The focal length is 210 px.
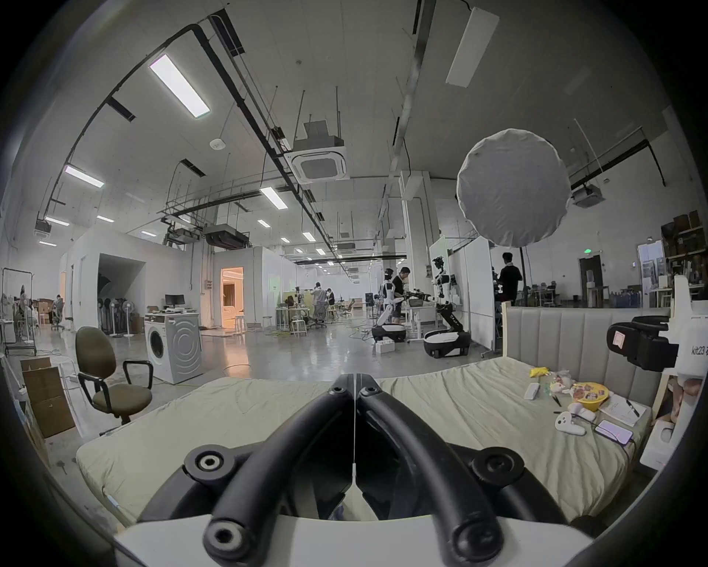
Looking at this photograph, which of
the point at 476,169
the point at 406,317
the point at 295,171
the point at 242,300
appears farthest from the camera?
the point at 242,300

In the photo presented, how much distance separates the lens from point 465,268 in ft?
11.699

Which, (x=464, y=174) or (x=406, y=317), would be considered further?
(x=406, y=317)

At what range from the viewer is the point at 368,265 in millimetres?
7835

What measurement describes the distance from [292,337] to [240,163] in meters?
5.327

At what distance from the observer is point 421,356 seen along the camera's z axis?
9.996 feet

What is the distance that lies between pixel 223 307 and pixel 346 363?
5.641 metres

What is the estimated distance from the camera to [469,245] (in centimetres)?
323.3

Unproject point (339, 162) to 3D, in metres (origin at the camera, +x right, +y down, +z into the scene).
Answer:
(-0.253, -2.082, 3.206)

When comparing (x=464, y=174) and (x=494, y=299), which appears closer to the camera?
(x=464, y=174)

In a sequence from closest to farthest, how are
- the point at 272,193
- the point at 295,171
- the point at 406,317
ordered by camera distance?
1. the point at 295,171
2. the point at 272,193
3. the point at 406,317

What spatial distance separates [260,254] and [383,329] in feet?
16.834

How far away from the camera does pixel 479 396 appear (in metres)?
0.757

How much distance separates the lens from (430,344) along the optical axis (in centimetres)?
289.0

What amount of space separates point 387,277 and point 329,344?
76.06 inches

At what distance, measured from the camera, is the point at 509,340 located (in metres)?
1.127

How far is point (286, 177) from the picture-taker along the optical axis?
3991 millimetres

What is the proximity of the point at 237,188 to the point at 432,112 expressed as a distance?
6167mm

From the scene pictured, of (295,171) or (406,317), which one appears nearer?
(295,171)

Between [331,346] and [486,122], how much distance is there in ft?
21.603

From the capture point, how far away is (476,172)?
3.466 feet

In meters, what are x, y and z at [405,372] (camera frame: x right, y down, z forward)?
(0.649, 1.127, 2.484)

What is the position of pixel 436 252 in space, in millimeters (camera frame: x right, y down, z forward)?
(1852, -726, 4493)
